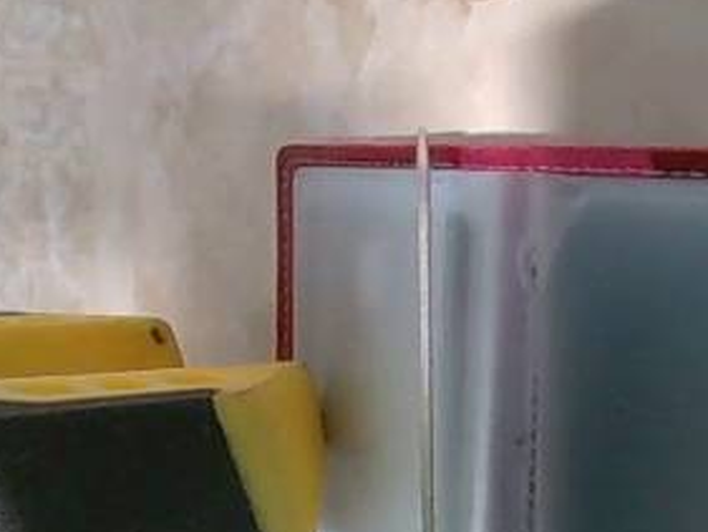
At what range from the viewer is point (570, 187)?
116 mm

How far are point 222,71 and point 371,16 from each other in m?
0.065

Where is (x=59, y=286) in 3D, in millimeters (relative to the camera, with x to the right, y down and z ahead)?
(-107, 7, 370)

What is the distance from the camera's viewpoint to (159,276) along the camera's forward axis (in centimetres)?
27.4

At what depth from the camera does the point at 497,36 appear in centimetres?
14.2

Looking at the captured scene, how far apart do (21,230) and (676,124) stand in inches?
13.68

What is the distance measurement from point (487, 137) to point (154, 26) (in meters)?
0.149

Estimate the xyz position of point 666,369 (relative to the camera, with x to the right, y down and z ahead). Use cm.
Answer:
(3.3, 1.1, 10.2)

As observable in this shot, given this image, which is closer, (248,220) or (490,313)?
(490,313)

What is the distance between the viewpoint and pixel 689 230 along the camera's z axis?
0.322ft

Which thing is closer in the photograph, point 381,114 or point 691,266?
point 691,266

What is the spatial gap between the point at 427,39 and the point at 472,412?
60 mm

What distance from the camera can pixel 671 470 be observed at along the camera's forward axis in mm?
101

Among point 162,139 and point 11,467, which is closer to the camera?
point 11,467

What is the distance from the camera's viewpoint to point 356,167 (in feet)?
0.544

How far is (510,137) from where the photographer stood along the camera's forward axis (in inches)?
5.42

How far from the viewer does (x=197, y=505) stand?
14.1cm
